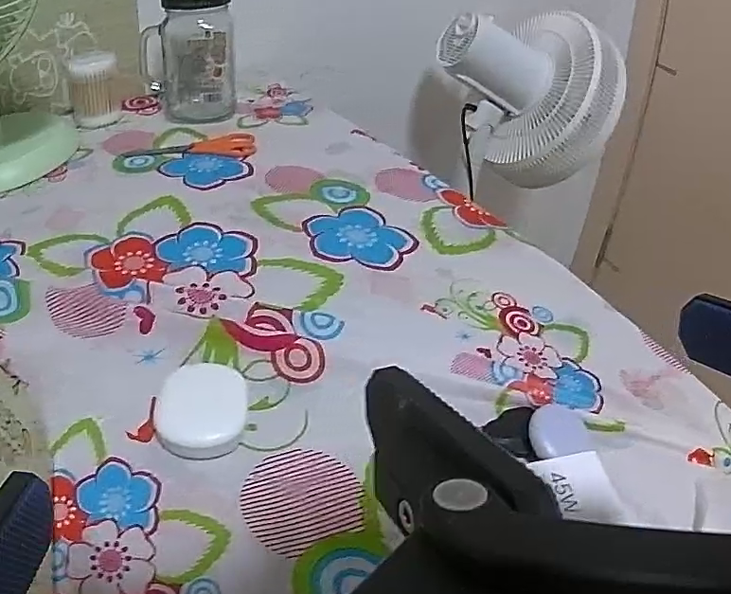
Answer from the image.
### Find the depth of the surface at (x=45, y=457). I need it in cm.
23.5cm

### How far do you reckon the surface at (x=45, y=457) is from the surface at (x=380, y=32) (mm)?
775mm

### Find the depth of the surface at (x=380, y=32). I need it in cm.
82.1cm

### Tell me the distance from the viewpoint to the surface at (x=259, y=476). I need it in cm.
26.6cm

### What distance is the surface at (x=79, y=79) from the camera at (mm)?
541mm

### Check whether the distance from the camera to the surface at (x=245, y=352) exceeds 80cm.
No

